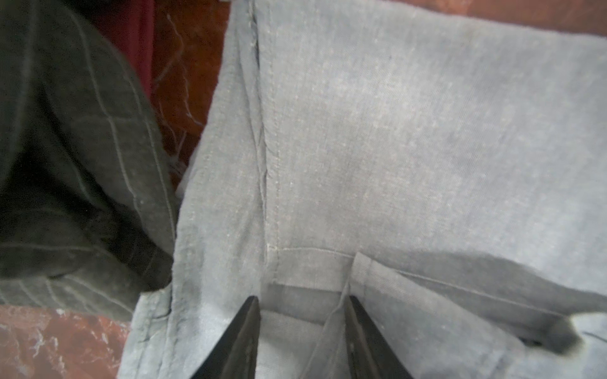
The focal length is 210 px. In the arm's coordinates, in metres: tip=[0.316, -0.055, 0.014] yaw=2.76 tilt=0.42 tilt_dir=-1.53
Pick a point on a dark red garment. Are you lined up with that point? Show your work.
Dark red garment: at (139, 35)
Going straight down, the gripper lands at: (300, 310)
Gap right in the image ≈ -0.069 m
Gap up in the image ≈ 0.112 m
Image right, in the arm's axes = (cos(yaw), sin(yaw)) = (cos(2.76), sin(2.76)) = (-0.928, 0.372)
Image up, in the arm's axes = (-sin(yaw), cos(yaw)) = (-0.372, -0.928)
Move = gap right · image right + gap up · image up = -0.069 · (-0.928, 0.372) + 0.112 · (-0.372, -0.928) = (0.022, -0.130) m
Goal = tip + move = (0.316, -0.055) + (0.022, -0.130) = (0.338, -0.185) m
Distance to move = √(0.022² + (-0.130)²) = 0.132 m
Lined up (within 0.02 m)? 0.132 ≥ 0.02, so no
